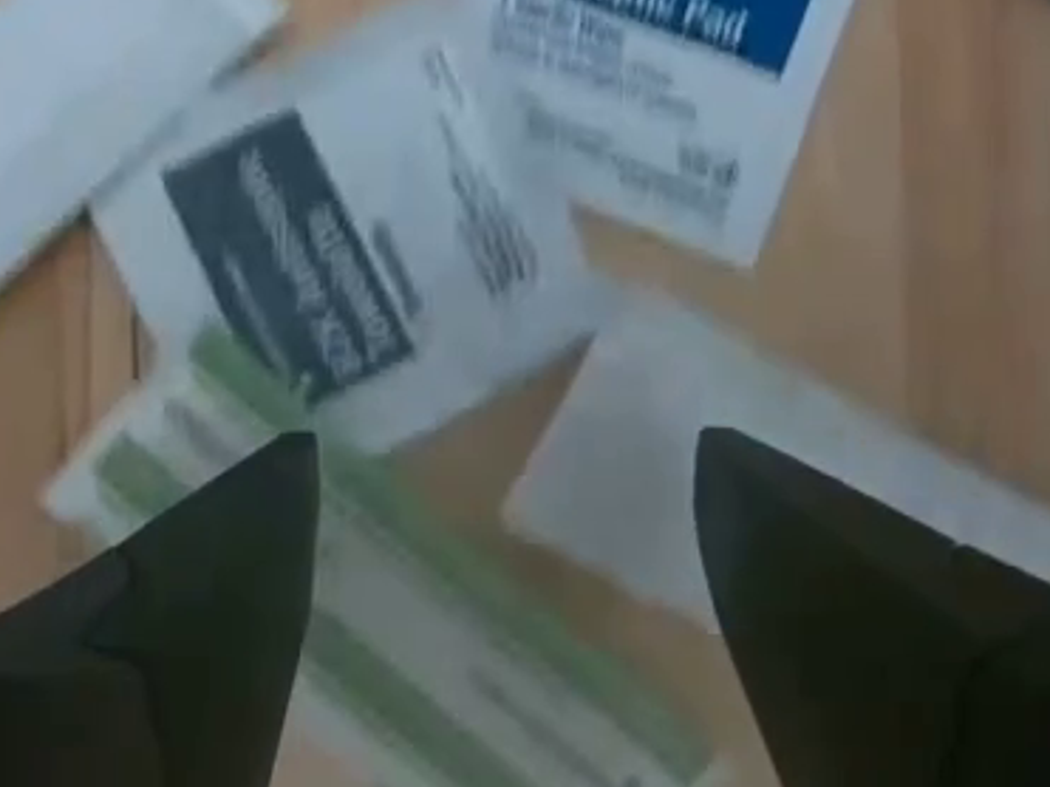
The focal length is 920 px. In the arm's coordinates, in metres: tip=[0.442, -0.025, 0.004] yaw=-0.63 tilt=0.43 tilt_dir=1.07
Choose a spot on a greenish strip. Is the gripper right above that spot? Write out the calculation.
Greenish strip: pixel (383, 621)
Spot straight below the gripper: (513, 458)
Offset right in the image: about -0.017 m
Offset up in the image: about -0.021 m
Image right, in the arm's axes = (cos(yaw), sin(yaw)) = (cos(-0.63), sin(-0.63)) = (0.808, -0.589)
Image up, in the arm's axes = (-sin(yaw), cos(yaw)) = (0.589, 0.808)
Move = offset right * image right + offset up * image up = -0.017 * (0.808, -0.589) + (-0.021) * (0.589, 0.808) = (-0.026, -0.007) m
New position = tip + move = (0.442, -0.025) + (-0.026, -0.007) = (0.416, -0.032) m
Distance to move = sqrt((-0.026)^2 + (-0.007)^2) = 0.027 m
Lined up (within 0.02 m)? 0.027 >= 0.02, so no
